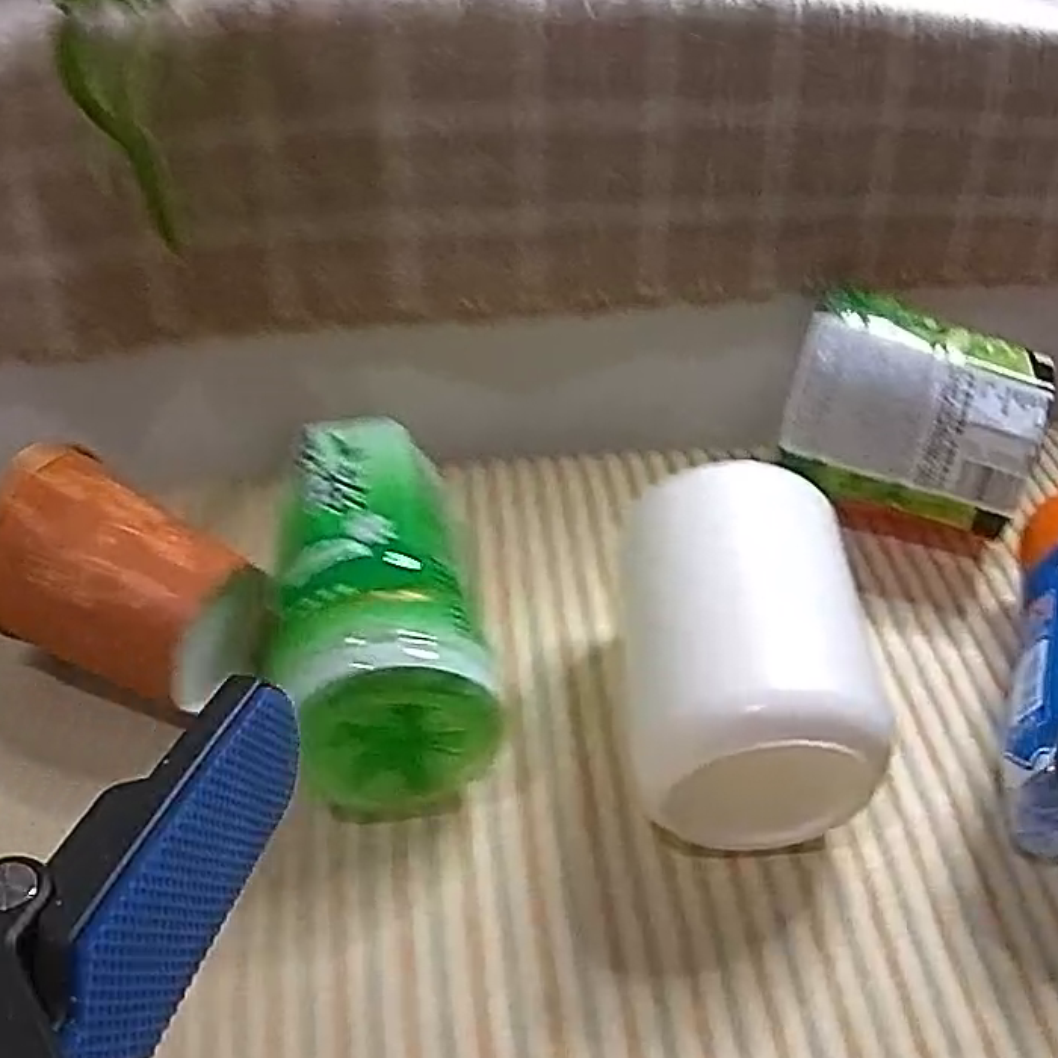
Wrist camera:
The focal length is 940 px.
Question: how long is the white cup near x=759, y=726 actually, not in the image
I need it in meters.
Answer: Approx. 0.114 meters.

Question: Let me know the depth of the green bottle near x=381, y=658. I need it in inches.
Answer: Approx. 8.7 inches.

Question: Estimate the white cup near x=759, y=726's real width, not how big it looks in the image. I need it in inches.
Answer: Approx. 2.8 inches.

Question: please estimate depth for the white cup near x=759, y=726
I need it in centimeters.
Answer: Approx. 21.8 centimeters.

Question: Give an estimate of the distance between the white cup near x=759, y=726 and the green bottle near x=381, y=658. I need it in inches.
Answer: Approx. 3.7 inches.

